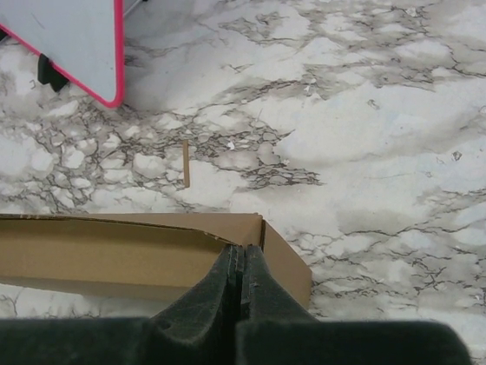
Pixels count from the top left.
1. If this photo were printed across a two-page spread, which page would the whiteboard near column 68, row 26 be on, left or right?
Left
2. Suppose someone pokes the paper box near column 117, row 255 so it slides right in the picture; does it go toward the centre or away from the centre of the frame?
Toward the centre
